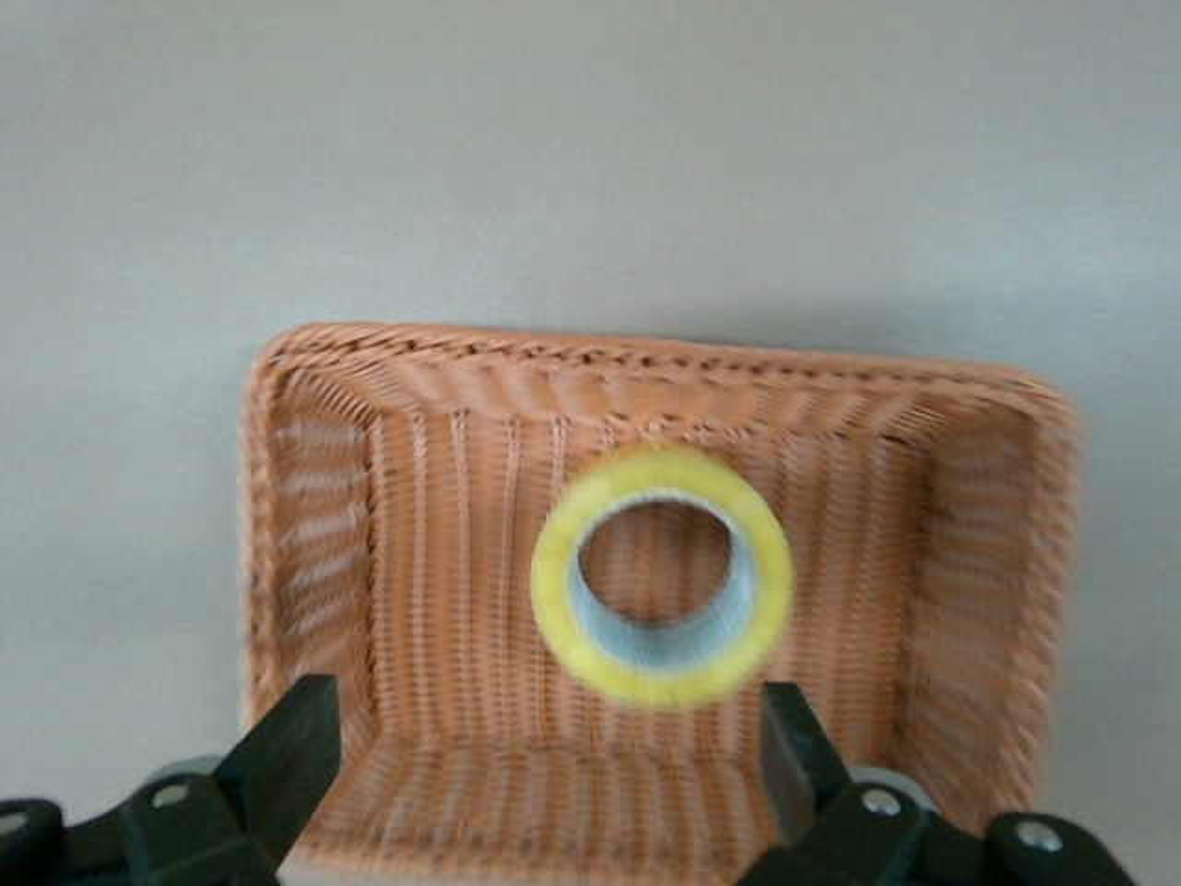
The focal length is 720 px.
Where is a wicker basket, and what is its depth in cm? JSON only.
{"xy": [412, 451], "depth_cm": 34.7}
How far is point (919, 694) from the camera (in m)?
0.353
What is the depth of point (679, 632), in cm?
34.7
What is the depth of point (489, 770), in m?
0.357
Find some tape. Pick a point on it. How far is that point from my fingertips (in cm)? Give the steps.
Where the fingertips would meet: at (551, 721), depth: about 16.4 cm
Tape: at (683, 663), depth: about 31.6 cm
Forward = object depth - fingertip depth = 31.6 - 16.4 = 15.2 cm
Right of the fingertips: about 4.9 cm
Down from the fingertips: about 3.2 cm
Distance = sqrt(forward^2 + right^2 + down^2) = sqrt(15.2^2 + 4.9^2 + 3.2^2) = 16.3 cm
